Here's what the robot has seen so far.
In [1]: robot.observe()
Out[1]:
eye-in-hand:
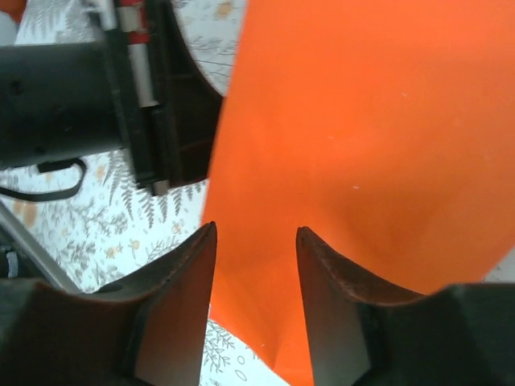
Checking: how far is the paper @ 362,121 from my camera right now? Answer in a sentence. Along the camera's viewing axis, the paper @ 362,121 is 0.181m out.
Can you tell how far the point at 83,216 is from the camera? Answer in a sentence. Seen from the camera, the point at 83,216 lies at a depth of 0.376m.
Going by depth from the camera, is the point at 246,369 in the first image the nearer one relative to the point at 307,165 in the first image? no
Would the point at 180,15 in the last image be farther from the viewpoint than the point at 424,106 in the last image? yes
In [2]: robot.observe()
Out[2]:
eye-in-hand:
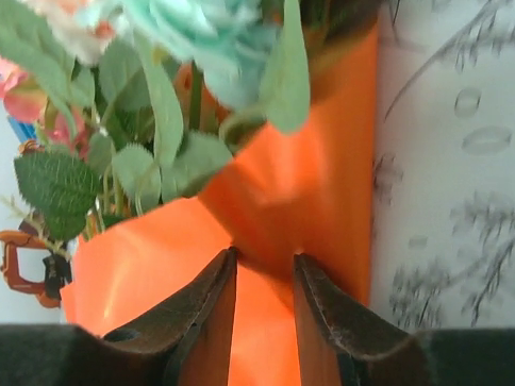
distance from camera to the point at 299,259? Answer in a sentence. The distance between the lens and the point at 299,259 is 0.132m.
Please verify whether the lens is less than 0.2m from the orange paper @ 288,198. yes
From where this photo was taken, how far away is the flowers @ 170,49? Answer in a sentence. The flowers @ 170,49 lie at roughly 0.118m from the camera.
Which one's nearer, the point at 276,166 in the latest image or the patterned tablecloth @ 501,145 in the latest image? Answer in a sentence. Looking at the point at 276,166 in the latest image and the patterned tablecloth @ 501,145 in the latest image, what sits nearer the lens is the patterned tablecloth @ 501,145 in the latest image.
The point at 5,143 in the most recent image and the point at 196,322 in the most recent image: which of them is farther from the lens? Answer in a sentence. Comparing the point at 5,143 in the most recent image with the point at 196,322 in the most recent image, the object at greater depth is the point at 5,143 in the most recent image.
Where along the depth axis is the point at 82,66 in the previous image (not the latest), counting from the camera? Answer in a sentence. The picture puts the point at 82,66 in the previous image (not the latest) at a depth of 0.145m.
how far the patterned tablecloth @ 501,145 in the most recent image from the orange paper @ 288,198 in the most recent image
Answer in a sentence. The distance of the patterned tablecloth @ 501,145 in the most recent image from the orange paper @ 288,198 in the most recent image is about 0.060m.
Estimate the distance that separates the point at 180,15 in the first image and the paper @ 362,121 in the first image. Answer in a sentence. As the crow flies, the point at 180,15 in the first image to the paper @ 362,121 in the first image is 0.251m.
